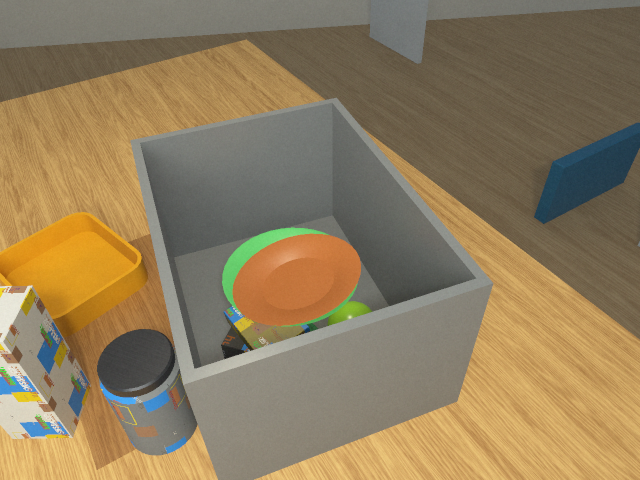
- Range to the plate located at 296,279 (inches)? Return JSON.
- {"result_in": 26.8}
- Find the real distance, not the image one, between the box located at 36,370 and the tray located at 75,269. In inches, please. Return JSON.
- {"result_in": 12.1}
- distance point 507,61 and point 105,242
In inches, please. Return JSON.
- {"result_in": 124.5}
